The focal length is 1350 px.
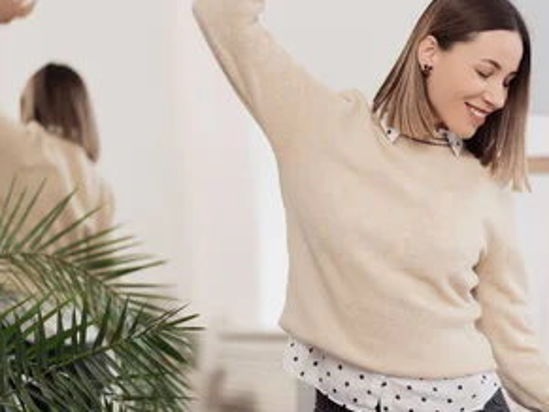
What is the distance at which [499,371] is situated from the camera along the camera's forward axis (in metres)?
2.07

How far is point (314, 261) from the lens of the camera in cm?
196

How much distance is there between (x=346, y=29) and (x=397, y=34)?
0.12 m

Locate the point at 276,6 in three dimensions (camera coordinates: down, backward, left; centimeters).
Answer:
(-40, -271, 0)

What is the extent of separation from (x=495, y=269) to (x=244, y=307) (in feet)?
2.43

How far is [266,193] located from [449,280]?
769 mm

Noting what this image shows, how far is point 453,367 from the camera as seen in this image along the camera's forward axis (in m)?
1.96

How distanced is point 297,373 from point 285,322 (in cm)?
8

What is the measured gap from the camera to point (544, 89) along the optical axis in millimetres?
2991

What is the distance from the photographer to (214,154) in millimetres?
2636

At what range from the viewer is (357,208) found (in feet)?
6.31

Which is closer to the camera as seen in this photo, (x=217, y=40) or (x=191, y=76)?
(x=217, y=40)

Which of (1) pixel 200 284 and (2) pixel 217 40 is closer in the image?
(2) pixel 217 40

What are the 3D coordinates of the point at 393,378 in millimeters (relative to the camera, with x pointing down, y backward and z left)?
(248, -1936, -171)

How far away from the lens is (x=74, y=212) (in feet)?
8.28

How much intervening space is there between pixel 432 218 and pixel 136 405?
613 mm

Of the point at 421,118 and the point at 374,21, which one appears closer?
the point at 421,118

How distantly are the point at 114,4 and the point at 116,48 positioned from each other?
0.08m

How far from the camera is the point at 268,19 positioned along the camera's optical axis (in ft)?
8.86

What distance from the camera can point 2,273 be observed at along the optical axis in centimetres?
233

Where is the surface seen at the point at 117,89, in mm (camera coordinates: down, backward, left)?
(-217, -2558, 292)
